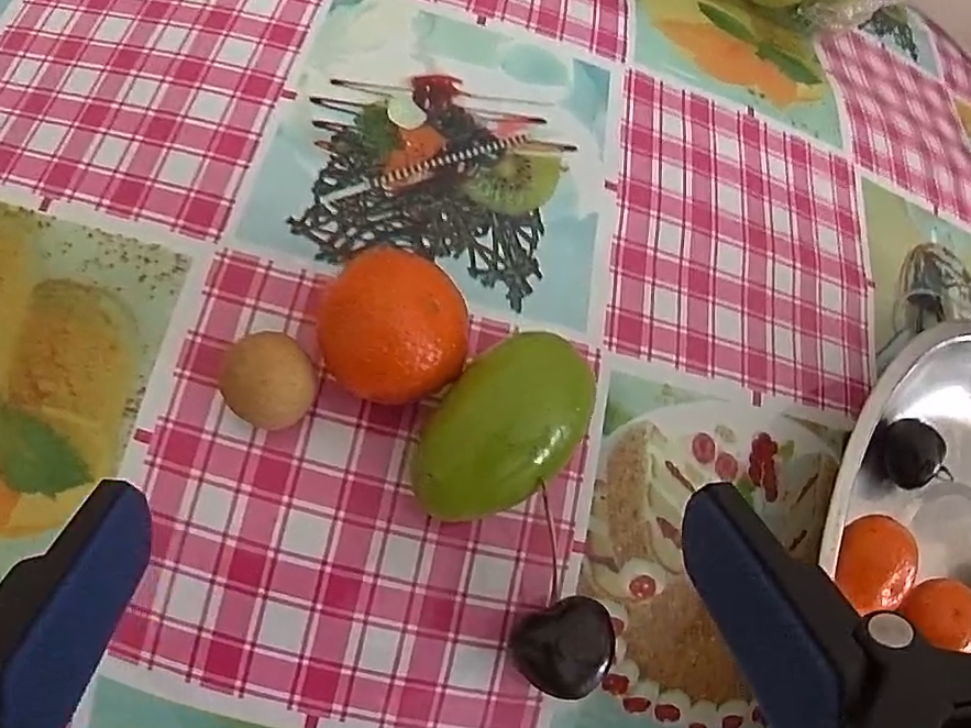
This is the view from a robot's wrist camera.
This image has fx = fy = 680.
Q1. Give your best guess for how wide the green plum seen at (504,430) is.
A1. 3.4 cm, roughly.

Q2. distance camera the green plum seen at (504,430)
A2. It's roughly 16.0 cm from the lens.

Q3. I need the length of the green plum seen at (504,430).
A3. I make the green plum seen at (504,430) about 5.6 cm.

